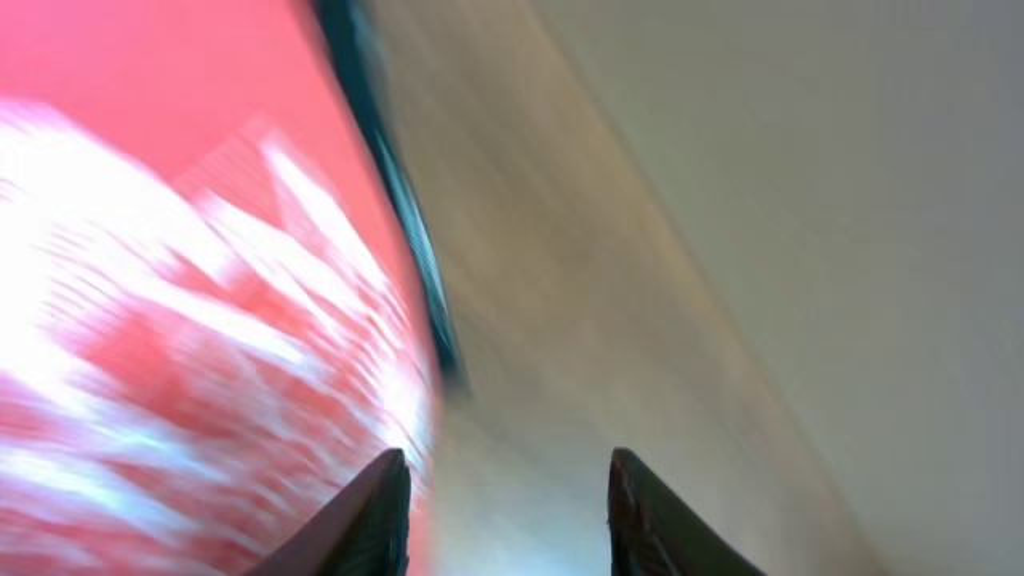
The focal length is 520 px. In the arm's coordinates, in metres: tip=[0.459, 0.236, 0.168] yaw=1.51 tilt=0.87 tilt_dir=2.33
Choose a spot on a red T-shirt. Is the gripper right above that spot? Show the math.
Red T-shirt: pixel (144, 320)
Where the gripper would land: (256, 401)
Error right in the picture ≈ -0.045 m
Error up in the picture ≈ 0.034 m
Picture right, in the arm's axes = (cos(yaw), sin(yaw)) = (cos(1.51), sin(1.51)) = (0.061, 0.998)
Picture up, in the arm's axes = (-sin(yaw), cos(yaw)) = (-0.998, 0.061)
Move = error right × picture right + error up × picture up = -0.045 × (0.061, 0.998) + 0.034 × (-0.998, 0.061) = (-0.037, -0.043) m
Target = tip + move = (0.459, 0.236) + (-0.037, -0.043) = (0.422, 0.193) m
Length of the move = √((-0.037)² + (-0.043)²) = 0.057 m
Lined up (within 0.02 m)? 0.057 ≥ 0.02, so no
